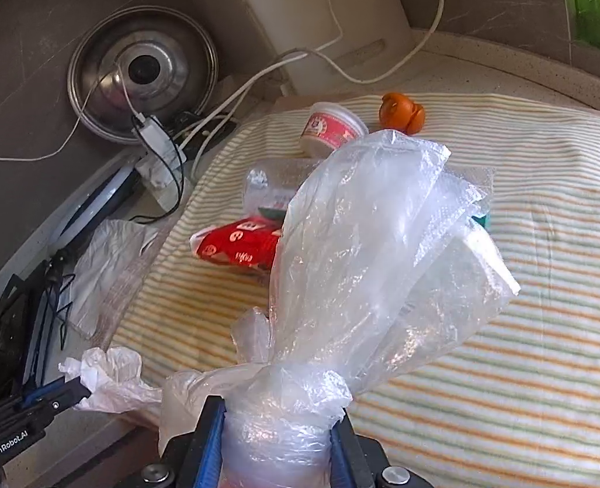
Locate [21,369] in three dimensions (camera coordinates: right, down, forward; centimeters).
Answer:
(-40.0, 16.2, 38.1)

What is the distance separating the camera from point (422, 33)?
575 mm

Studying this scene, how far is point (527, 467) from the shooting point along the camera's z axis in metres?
0.14

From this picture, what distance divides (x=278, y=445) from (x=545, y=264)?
0.23m

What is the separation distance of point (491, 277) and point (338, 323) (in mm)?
58

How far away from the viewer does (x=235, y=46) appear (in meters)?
0.62

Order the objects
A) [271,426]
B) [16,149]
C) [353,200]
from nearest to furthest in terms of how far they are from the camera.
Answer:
[271,426], [353,200], [16,149]

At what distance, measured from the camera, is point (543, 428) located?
152 mm

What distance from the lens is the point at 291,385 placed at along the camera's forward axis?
0.10 m

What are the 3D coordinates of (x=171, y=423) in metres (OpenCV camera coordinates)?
(-0.051, 0.070, 0.124)

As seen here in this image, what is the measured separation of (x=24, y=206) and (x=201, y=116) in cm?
43.5

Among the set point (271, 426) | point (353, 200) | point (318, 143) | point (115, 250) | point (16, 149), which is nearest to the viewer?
point (271, 426)

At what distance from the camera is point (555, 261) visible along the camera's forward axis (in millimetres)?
221

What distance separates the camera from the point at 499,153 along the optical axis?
0.32m

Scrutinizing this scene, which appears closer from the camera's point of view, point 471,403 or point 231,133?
point 471,403

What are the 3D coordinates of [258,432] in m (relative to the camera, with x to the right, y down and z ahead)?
(-0.012, 0.055, 0.096)

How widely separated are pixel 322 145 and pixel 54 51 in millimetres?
590

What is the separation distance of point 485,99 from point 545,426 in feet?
1.27

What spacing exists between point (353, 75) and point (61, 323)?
62.2 centimetres

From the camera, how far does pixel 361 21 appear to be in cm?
54.3

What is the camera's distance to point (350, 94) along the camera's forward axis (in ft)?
1.65

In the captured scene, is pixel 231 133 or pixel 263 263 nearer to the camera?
pixel 263 263

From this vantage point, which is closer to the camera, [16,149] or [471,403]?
[471,403]
